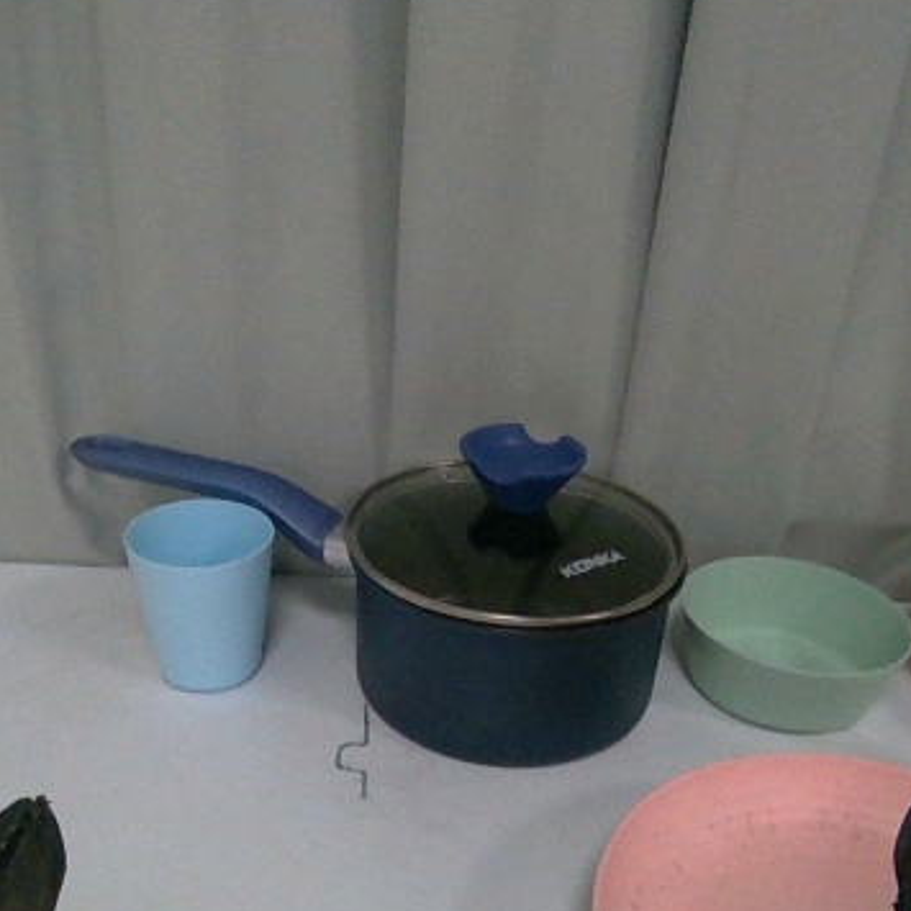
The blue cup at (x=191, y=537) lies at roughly 55.7 cm from the camera.
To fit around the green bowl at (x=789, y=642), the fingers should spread 11.3 cm.
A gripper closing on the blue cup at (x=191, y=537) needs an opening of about 6.3 cm.
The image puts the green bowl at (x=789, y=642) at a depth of 59.3 cm.
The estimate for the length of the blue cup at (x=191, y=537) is 10.4 cm.
